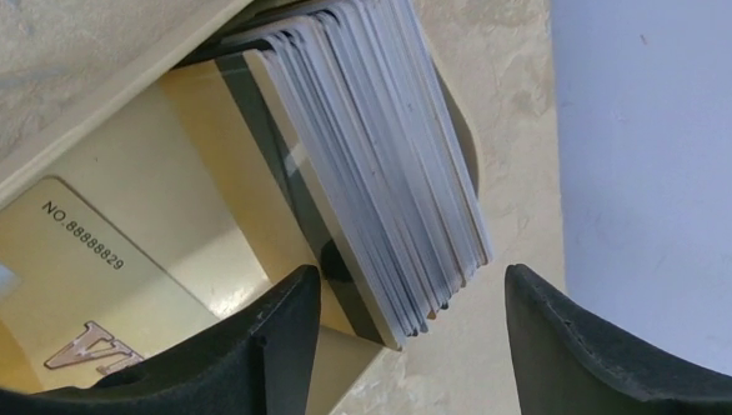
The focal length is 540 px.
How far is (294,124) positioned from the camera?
121 millimetres

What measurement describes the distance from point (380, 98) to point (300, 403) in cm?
7.2

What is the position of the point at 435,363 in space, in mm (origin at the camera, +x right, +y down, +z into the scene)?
(32, 70, 241)

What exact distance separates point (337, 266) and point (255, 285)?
1.96 inches

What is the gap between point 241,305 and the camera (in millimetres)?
181

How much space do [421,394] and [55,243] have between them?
0.158m

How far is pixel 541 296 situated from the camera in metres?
0.112

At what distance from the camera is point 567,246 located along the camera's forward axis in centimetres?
31.1

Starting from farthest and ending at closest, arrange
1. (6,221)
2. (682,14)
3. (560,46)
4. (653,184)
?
(560,46)
(653,184)
(682,14)
(6,221)

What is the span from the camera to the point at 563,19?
27.0cm

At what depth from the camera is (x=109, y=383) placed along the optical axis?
0.076m

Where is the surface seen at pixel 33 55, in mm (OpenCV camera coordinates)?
(-82, -38, 142)

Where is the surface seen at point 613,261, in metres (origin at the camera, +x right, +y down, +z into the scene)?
(0.137, 0.030, 0.287)

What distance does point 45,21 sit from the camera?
0.468 feet

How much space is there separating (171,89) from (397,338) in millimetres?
91

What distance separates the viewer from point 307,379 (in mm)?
129

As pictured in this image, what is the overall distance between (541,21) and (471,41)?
0.148 ft

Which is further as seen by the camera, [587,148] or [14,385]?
[587,148]

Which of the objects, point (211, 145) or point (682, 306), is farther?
point (682, 306)

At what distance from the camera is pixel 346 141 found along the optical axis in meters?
0.129

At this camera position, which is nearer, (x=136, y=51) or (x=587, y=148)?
(x=136, y=51)

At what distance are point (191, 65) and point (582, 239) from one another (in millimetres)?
241

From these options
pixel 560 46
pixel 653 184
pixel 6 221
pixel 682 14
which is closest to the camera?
pixel 6 221
